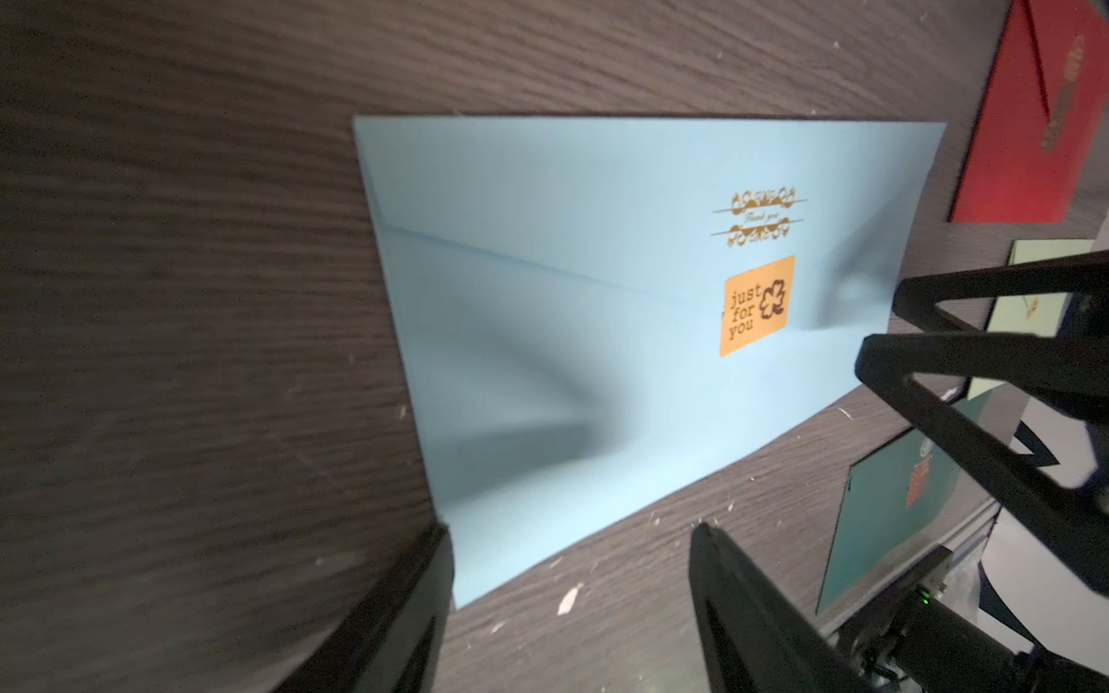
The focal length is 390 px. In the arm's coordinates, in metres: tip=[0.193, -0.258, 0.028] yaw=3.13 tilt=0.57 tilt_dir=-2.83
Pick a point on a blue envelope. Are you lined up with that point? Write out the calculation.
Blue envelope: at (641, 278)
Where the gripper would land: (533, 514)
Offset right in the image ≈ 0.033 m
Offset up in the image ≈ 0.059 m
Image right, in the arm's axes = (cos(yaw), sin(yaw)) = (cos(3.13), sin(3.13)) = (-1.000, 0.012)
Image up, in the arm's axes = (-sin(yaw), cos(yaw)) = (-0.012, -1.000)
Move = offset right · image right + offset up · image up = 0.033 · (-1.000, 0.012) + 0.059 · (-0.012, -1.000) = (-0.034, -0.059) m
Goal = tip + move = (0.193, -0.258) + (-0.034, -0.059) = (0.159, -0.317) m
Length of the move = √((-0.034)² + (-0.059)²) = 0.068 m
Lined up (within 0.02 m)? 0.068 ≥ 0.02, so no
